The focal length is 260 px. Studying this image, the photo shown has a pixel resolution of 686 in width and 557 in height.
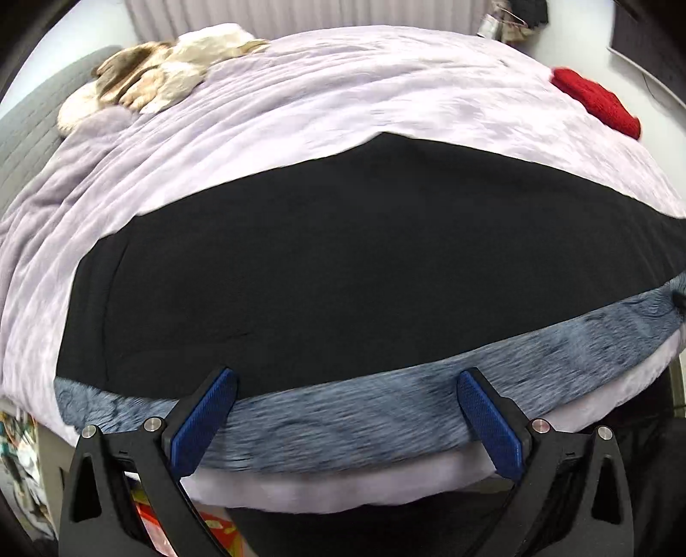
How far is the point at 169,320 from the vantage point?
0.465 ft

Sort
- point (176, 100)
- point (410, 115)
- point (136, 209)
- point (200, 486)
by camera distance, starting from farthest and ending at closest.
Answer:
point (176, 100) > point (410, 115) > point (136, 209) > point (200, 486)

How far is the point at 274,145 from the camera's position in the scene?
0.262 meters

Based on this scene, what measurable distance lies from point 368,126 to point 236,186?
0.570ft

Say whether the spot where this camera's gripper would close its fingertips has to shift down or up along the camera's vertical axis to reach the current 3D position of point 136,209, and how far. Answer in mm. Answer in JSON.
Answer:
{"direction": "up", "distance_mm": 134}

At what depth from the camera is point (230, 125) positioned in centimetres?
29.4

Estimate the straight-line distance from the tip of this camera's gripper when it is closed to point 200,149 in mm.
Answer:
331

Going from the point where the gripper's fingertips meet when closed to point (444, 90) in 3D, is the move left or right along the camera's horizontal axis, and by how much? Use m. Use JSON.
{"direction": "right", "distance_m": 0.163}

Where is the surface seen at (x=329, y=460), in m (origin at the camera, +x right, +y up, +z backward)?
(-0.007, -0.077, -0.104)

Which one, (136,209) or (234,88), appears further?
(234,88)

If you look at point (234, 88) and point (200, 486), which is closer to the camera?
point (200, 486)

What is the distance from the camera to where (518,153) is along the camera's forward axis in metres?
0.237

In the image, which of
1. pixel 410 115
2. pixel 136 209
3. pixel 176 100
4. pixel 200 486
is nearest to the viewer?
pixel 200 486

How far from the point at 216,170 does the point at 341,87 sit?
0.796 feet

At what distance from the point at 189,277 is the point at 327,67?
0.531m

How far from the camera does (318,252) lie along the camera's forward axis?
15.4cm

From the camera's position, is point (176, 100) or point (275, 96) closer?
point (275, 96)

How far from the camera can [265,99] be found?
31.5cm

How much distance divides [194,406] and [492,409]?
10.3cm

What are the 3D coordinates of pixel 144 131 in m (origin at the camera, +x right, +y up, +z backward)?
(-0.460, 0.368, -0.391)

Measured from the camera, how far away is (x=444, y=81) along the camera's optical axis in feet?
1.154

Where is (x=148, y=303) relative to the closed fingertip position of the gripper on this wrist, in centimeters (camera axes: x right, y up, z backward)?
(-13.9, 2.6, -2.1)

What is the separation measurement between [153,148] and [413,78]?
1.531 feet

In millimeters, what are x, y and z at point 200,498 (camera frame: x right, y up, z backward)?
(-77, -110, -93)

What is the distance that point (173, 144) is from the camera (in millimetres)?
291

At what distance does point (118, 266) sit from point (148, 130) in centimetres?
45.4

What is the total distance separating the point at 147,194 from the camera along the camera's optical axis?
246 mm
